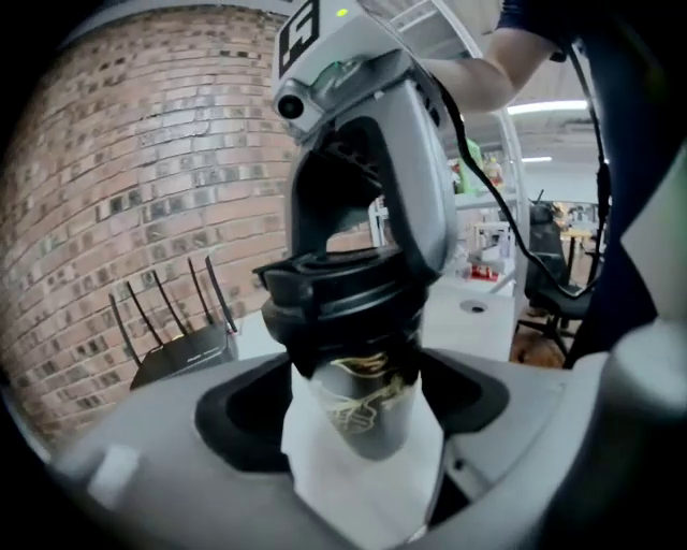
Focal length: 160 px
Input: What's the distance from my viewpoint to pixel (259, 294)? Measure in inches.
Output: Maybe 19.5 inches.
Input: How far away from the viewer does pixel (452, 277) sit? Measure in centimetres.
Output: Its depth is about 74.4 centimetres.
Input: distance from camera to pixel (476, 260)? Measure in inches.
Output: Estimated at 29.7 inches.
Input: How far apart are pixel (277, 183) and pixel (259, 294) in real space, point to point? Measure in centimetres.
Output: 38.5 centimetres or so.
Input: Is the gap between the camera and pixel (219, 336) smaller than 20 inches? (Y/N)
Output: Y.
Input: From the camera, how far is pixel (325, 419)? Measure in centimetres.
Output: That's 15.6 centimetres.
